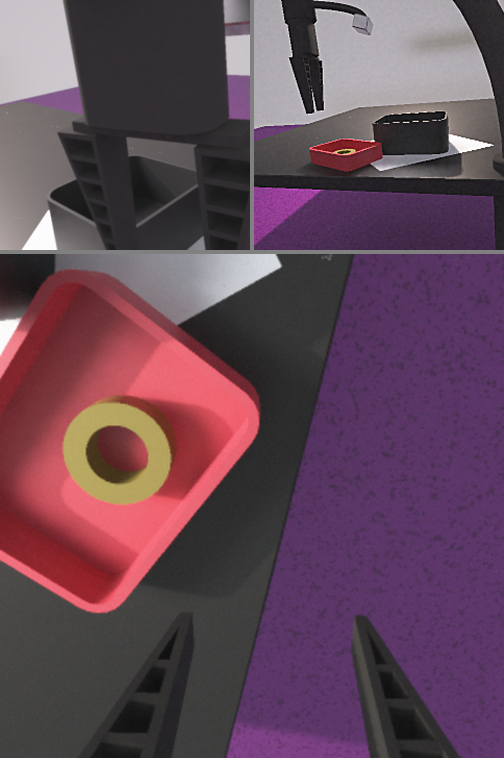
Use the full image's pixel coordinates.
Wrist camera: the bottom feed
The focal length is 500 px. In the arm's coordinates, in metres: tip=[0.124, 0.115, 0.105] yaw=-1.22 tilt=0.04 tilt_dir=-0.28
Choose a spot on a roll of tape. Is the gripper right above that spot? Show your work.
Roll of tape: pixel (102, 473)
Spot straight below the gripper: (269, 487)
Offset right in the picture: about -0.090 m
Offset up in the picture: about 0.014 m
Picture right, in the arm's axes = (cos(yaw), sin(yaw)) = (cos(-1.22), sin(-1.22)) = (0.344, -0.939)
Picture up, in the arm's axes = (-sin(yaw), cos(yaw)) = (0.939, 0.344)
Move = offset right * picture right + offset up * picture up = -0.090 * (0.344, -0.939) + 0.014 * (0.939, 0.344) = (-0.018, 0.089) m
New position = tip + move = (0.124, 0.115) + (-0.018, 0.089) = (0.106, 0.204) m
Length of the move = sqrt((-0.018)^2 + 0.089^2) = 0.091 m
Lined up (within 0.02 m)? 0.091 >= 0.02, so no
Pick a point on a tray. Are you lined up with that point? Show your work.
Tray: pixel (28, 418)
Spot straight below the gripper: (269, 487)
Offset right in the picture: about -0.130 m
Offset up in the picture: about 0.040 m
Picture right, in the arm's axes = (cos(yaw), sin(yaw)) = (cos(-1.22), sin(-1.22)) = (0.344, -0.939)
Picture up, in the arm's axes = (-sin(yaw), cos(yaw)) = (0.939, 0.344)
Move = offset right * picture right + offset up * picture up = -0.130 * (0.344, -0.939) + 0.040 * (0.939, 0.344) = (-0.007, 0.136) m
New position = tip + move = (0.124, 0.115) + (-0.007, 0.136) = (0.117, 0.251) m
Length of the move = sqrt((-0.007)^2 + 0.136^2) = 0.136 m
Lined up (within 0.02 m)? 0.136 >= 0.02, so no
